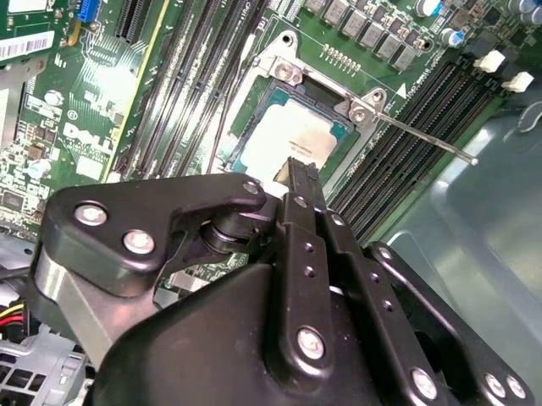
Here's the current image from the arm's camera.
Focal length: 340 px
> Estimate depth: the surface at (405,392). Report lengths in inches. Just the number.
2.5
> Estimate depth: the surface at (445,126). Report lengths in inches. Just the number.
7.2
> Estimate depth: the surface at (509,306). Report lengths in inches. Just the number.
5.4
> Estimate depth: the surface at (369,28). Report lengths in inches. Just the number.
6.0
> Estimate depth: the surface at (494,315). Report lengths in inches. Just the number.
5.6
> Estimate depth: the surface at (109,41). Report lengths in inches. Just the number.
6.3
